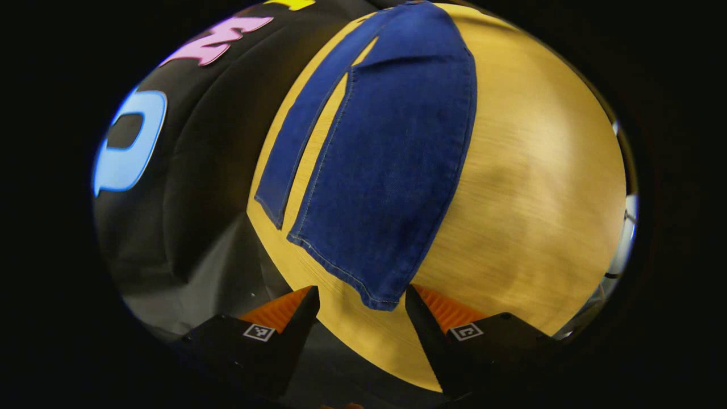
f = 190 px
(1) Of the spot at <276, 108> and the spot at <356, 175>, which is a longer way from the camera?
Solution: the spot at <276, 108>
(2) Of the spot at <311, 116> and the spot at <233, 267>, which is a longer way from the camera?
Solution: the spot at <233, 267>
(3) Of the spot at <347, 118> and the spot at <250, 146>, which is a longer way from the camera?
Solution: the spot at <250, 146>
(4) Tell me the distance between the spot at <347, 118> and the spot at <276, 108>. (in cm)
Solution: ~45.0 cm
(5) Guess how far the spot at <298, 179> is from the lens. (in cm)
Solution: ~32.7 cm
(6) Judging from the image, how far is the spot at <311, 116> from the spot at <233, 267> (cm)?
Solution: ~57.3 cm
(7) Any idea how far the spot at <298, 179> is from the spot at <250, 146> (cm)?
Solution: ~34.2 cm
